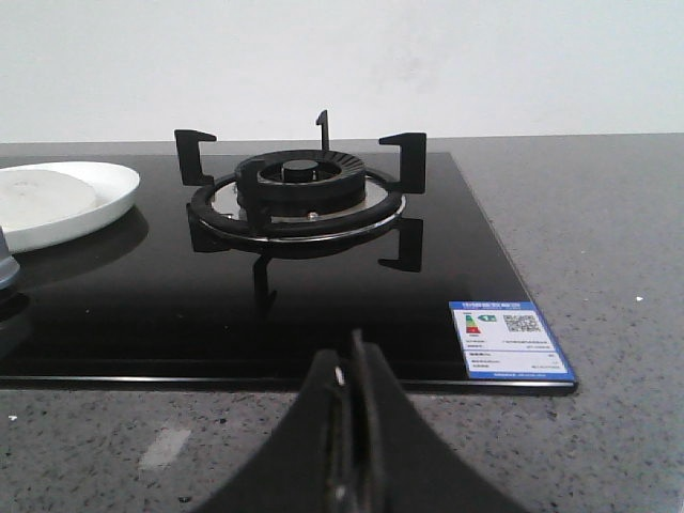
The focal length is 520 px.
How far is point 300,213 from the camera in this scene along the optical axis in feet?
1.319

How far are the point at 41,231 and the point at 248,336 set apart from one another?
179 millimetres

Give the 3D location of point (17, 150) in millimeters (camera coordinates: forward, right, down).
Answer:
(686, -415, -121)

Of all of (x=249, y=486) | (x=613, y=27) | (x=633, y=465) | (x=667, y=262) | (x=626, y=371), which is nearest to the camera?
(x=249, y=486)

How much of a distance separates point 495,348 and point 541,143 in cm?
46.9

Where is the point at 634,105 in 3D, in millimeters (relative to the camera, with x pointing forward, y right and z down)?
(680, 379, -178)

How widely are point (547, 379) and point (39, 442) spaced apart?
0.216 m

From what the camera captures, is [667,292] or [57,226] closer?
[667,292]

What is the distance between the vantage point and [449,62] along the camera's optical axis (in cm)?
66.5

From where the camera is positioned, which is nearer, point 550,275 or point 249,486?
point 249,486

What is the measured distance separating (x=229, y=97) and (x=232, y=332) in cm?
48.6

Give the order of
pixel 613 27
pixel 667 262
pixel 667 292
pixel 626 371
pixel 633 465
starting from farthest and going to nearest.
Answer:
1. pixel 613 27
2. pixel 667 262
3. pixel 667 292
4. pixel 626 371
5. pixel 633 465

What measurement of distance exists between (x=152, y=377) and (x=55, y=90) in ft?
1.940

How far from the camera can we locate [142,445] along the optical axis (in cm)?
21.3

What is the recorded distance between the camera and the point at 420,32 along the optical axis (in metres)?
0.651

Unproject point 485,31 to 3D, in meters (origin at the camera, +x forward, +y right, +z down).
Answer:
(0.649, 0.180, -0.260)

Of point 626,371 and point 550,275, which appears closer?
point 626,371

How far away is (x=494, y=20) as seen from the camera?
0.643m

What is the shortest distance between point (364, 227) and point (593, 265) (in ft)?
0.515

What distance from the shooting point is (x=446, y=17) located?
643 millimetres

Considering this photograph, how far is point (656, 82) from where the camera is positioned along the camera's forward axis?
0.668 meters

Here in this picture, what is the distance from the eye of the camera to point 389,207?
0.413m

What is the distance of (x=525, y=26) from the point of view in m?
0.645
